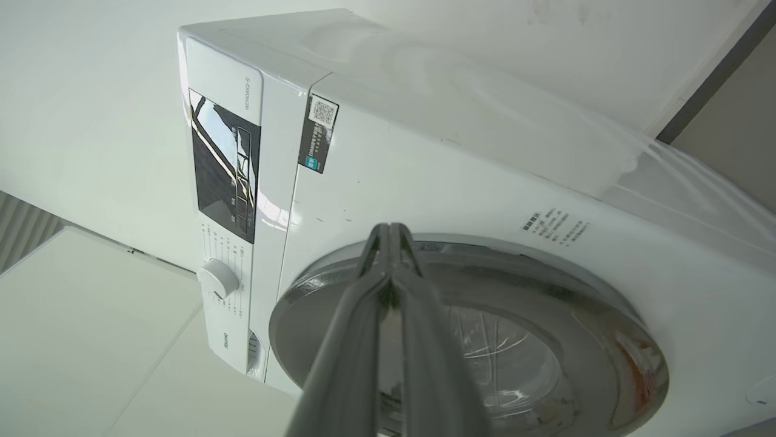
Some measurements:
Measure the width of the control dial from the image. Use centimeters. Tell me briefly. About 5.3 centimetres.
